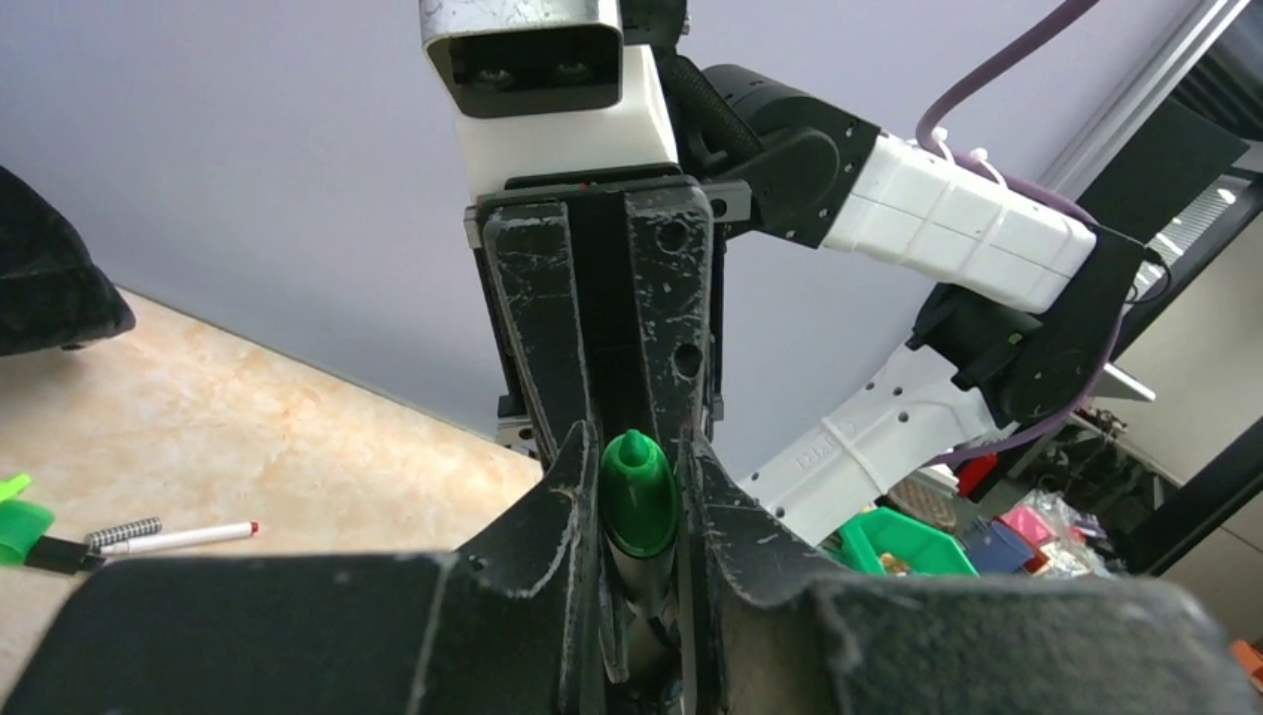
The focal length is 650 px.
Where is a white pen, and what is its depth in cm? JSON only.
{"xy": [230, 532], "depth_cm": 41.6}
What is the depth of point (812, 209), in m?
0.276
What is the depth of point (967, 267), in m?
0.340
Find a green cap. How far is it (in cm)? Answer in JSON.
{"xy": [638, 492], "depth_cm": 11.5}
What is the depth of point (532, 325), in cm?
17.0
